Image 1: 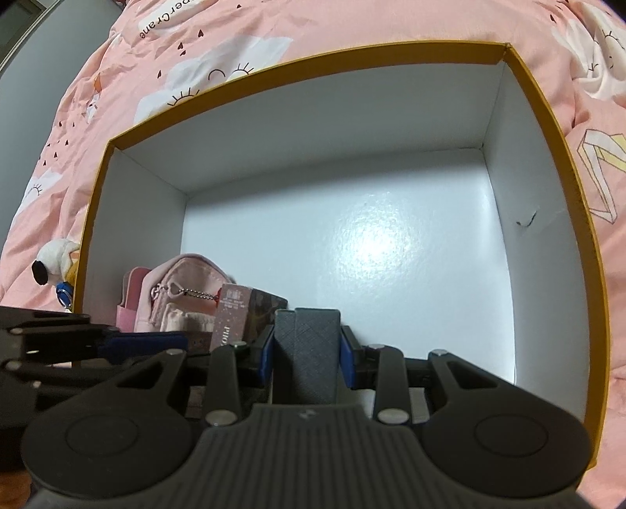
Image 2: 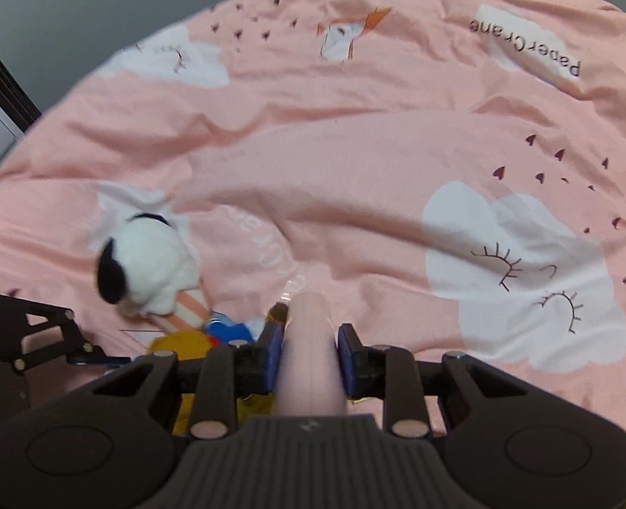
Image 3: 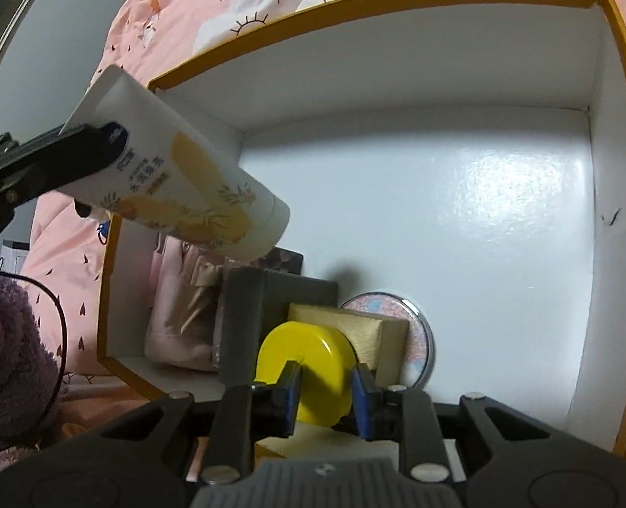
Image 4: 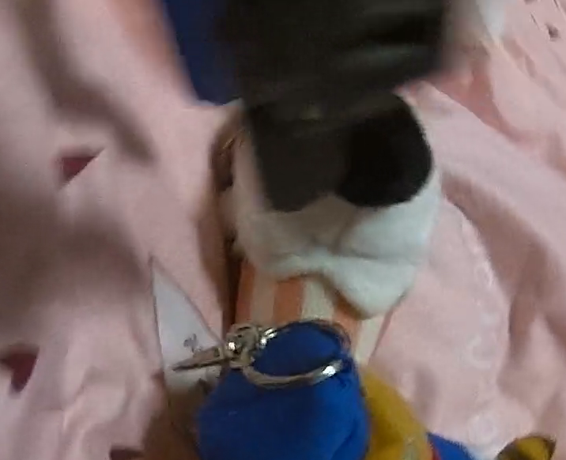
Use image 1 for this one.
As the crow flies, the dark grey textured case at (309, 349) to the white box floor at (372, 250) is 0.112 m.
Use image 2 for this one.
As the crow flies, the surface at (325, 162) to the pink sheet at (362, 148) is 0.038 m.
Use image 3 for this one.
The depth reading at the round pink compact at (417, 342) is 0.202 m.
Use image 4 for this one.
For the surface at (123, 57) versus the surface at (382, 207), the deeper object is the surface at (123, 57).
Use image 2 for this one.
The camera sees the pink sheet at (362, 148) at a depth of 0.305 m.
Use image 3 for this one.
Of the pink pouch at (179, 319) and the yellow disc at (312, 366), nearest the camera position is the yellow disc.
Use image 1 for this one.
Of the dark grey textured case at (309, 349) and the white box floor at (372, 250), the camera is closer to the dark grey textured case.
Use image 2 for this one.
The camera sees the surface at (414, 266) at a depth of 0.291 m.
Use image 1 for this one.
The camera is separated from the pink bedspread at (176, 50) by 0.354 m.
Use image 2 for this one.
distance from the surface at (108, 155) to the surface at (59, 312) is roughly 0.204 m
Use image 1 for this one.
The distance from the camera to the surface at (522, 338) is 0.156 m.
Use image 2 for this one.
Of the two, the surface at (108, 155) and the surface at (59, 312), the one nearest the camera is the surface at (59, 312).
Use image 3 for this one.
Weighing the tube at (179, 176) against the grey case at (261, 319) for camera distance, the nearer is the tube.
